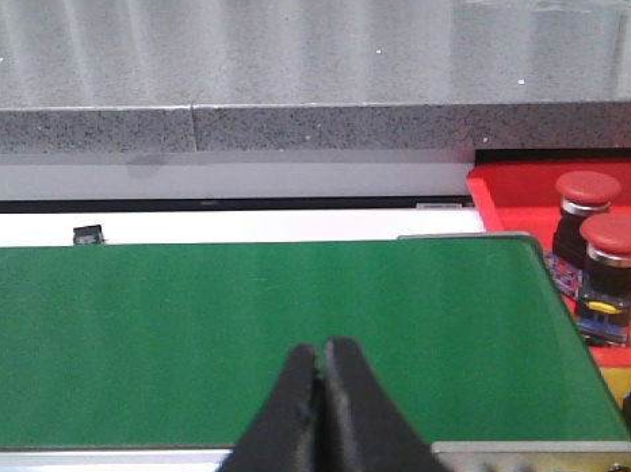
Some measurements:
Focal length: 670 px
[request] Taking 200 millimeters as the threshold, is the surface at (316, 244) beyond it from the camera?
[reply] Yes.
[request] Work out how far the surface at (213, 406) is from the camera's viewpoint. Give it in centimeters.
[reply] 26.9
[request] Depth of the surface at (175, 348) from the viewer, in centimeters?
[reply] 30.1
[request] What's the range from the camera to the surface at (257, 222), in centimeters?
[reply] 54.5
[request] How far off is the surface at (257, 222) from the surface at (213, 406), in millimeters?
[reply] 287
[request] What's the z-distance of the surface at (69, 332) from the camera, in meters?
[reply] 0.314
